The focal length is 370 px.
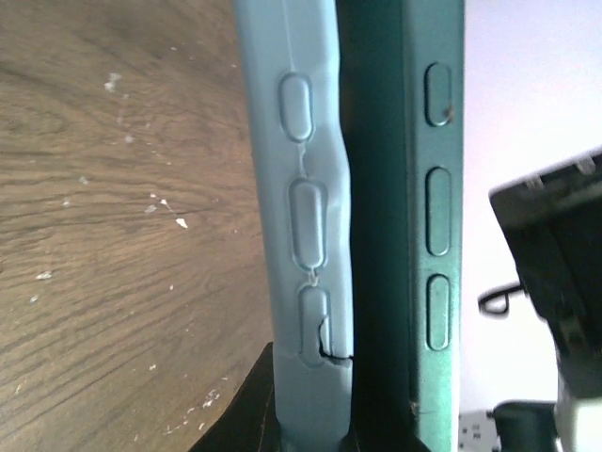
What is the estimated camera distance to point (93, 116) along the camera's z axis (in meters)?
0.287

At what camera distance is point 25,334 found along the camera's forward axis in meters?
0.235

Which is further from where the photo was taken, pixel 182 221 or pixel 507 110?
pixel 507 110

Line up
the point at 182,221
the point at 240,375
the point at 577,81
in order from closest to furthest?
the point at 182,221, the point at 240,375, the point at 577,81

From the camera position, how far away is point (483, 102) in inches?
28.37

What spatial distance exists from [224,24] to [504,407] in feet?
2.036

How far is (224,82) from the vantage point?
0.488 metres

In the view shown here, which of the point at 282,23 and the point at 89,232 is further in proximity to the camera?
the point at 89,232

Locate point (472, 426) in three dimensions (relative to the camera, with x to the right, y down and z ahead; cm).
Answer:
(21.5, 25.1, 46.6)

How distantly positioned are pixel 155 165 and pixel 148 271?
0.103 metres

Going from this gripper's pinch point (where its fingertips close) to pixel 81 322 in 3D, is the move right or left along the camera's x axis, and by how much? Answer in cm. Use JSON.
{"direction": "left", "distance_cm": 16.9}

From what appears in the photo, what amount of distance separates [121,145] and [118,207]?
0.054m

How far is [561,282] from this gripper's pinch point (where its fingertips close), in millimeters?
155

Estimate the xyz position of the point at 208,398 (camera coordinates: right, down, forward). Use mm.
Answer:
(-118, 207, 448)

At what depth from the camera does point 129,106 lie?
1.062 ft

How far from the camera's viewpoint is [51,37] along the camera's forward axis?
0.252 metres

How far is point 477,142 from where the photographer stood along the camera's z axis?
732 millimetres

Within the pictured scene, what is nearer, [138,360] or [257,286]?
[138,360]

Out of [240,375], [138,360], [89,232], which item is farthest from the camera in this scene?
[240,375]

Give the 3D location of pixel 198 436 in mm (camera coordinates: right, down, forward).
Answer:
(-124, 241, 425)

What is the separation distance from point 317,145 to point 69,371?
0.978ft

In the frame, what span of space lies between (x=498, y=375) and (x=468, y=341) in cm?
9.3

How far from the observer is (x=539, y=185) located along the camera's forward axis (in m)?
0.177

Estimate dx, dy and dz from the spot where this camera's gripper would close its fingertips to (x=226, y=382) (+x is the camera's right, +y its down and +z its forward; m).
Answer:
(-0.106, 0.171, 0.398)

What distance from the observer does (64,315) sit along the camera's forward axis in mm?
262

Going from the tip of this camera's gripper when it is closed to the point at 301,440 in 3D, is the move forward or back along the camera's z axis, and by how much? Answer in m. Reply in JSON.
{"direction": "back", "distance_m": 0.032}
